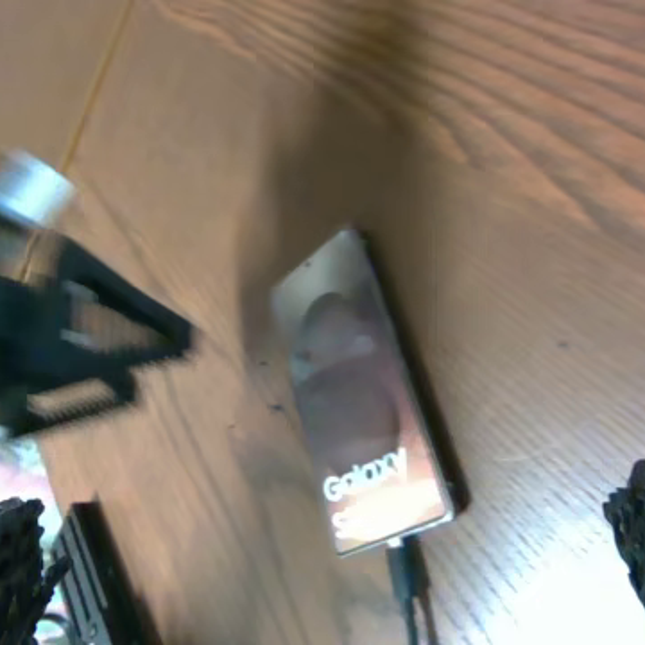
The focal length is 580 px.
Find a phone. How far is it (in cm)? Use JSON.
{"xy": [382, 490], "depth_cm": 27.8}
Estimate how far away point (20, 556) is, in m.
0.090
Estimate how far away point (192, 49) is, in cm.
50.7
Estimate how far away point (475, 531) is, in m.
0.252
